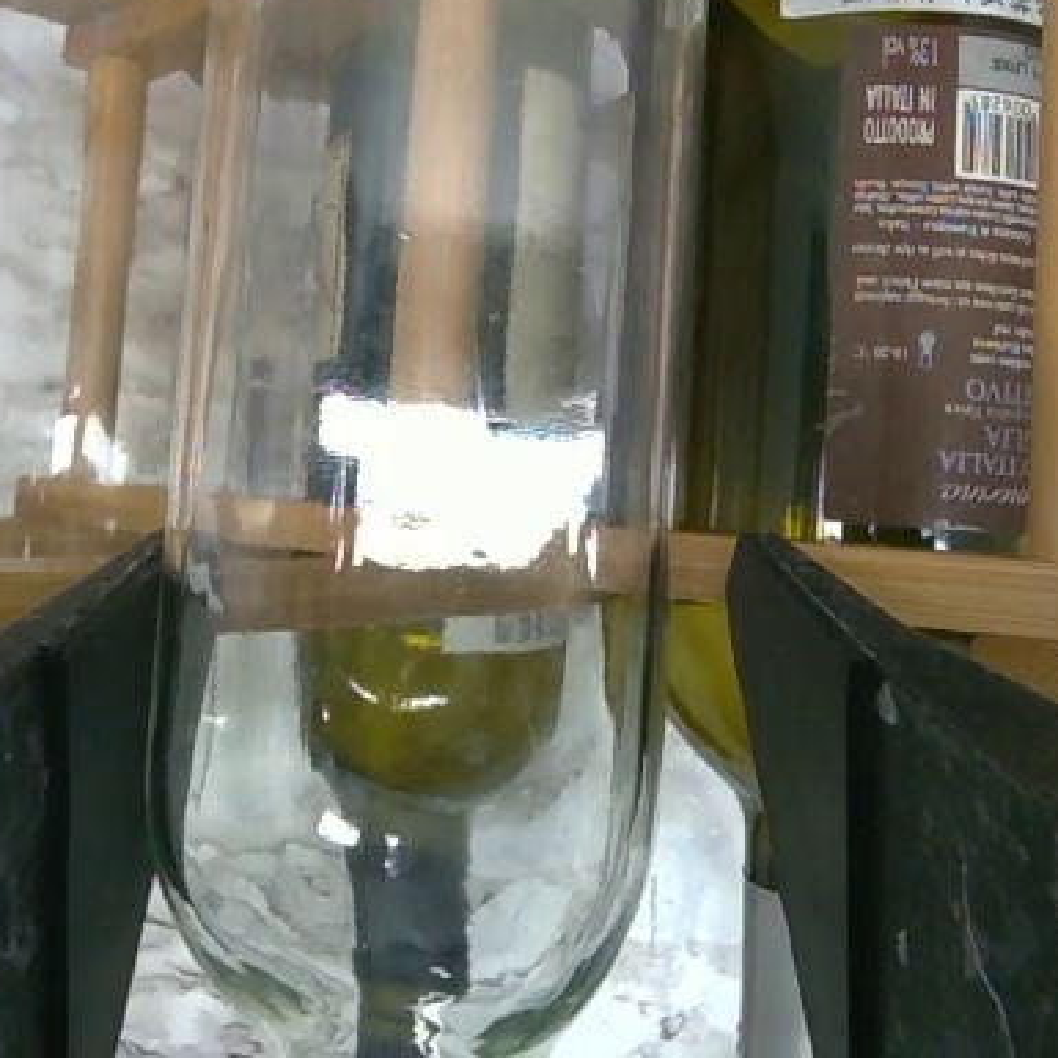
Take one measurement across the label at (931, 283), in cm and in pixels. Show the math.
Real size ≈ 7.6 cm
Edge pixels: (922, 526), (941, 29)
Size in the image = √((941 − 922)² + (526 − 29)²) = 497 px
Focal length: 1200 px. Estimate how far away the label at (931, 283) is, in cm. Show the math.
Depth = focal length × real size ÷ size in the image = 1200 × 7.6 ÷ 497 = 18.4 cm
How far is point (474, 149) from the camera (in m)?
0.128
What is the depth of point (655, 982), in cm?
35.6
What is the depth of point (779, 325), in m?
0.192
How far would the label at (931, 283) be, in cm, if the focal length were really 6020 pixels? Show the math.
Depth = focal length × real size ÷ size in the image = 6020 × 7.6 ÷ 497 = 92.1 cm
